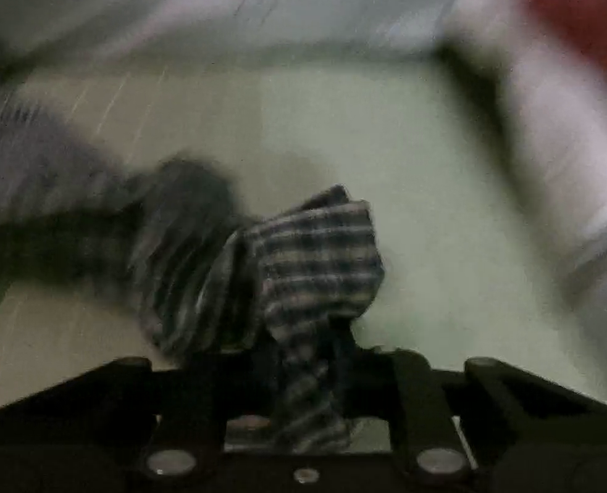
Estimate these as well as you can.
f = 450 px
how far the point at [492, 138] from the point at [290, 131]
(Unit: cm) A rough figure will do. Approximately 17 centimetres.
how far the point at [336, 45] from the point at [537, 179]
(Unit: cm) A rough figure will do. Approximately 28 centimetres.
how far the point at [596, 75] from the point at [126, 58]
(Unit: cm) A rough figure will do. Approximately 42 centimetres.
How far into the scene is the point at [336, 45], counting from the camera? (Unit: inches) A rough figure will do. Somewhere near 17 inches.
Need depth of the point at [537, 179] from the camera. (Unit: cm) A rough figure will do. It's about 25 centimetres away.
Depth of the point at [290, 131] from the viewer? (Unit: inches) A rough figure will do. 14 inches.
